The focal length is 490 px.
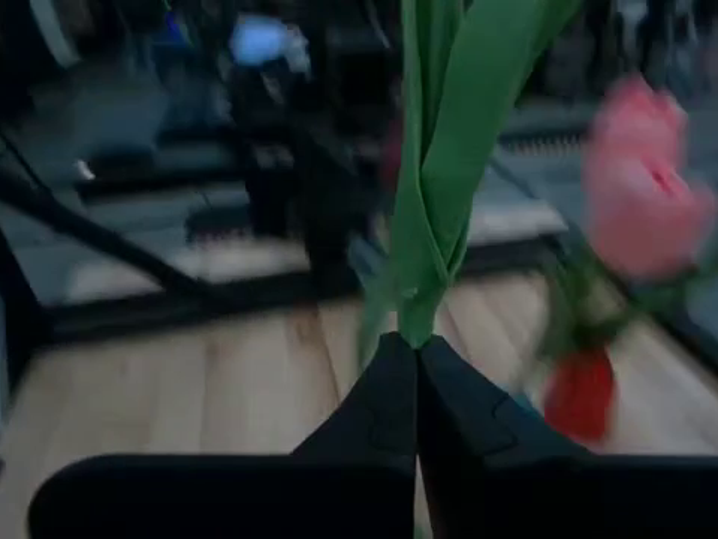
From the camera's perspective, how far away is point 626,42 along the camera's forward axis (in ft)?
13.397

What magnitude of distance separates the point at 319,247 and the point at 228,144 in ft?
1.441

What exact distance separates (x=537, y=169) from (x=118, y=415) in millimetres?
2942

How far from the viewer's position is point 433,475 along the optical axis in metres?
0.083

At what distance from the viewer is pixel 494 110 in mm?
94

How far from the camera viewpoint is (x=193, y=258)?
28.31 inches

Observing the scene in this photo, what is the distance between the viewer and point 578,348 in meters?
0.418

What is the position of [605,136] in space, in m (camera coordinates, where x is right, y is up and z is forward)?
(0.090, 0.048, 0.174)

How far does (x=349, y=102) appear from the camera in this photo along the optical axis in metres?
0.381

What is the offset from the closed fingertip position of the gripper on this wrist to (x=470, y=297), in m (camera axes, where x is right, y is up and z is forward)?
(0.131, -0.017, 0.516)

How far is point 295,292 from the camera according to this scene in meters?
0.620

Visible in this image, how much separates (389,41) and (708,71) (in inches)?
210.41

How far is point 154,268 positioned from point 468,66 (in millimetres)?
524

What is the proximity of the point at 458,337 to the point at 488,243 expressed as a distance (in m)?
0.199

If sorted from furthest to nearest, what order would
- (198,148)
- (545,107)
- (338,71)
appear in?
(545,107) > (198,148) > (338,71)

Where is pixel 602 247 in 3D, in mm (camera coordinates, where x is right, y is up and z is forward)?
(92, 8, 182)

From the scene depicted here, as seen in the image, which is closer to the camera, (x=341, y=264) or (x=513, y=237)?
(x=341, y=264)

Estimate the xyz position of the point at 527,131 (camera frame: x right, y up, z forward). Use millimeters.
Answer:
(1237, 1016, 3532)

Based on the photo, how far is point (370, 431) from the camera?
0.206 feet

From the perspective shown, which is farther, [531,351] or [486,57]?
[531,351]

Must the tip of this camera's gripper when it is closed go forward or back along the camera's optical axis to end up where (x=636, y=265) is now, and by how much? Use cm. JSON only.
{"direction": "forward", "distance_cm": 6.5}

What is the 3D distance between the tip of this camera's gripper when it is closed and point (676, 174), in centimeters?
12.5

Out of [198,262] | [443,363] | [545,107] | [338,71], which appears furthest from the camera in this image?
[545,107]

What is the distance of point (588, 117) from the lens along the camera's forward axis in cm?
374.5

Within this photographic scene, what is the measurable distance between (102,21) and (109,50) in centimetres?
24.7

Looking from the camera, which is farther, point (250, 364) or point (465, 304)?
point (465, 304)

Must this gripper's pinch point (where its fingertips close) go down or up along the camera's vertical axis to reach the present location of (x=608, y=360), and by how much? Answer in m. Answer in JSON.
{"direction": "down", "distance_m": 0.058}
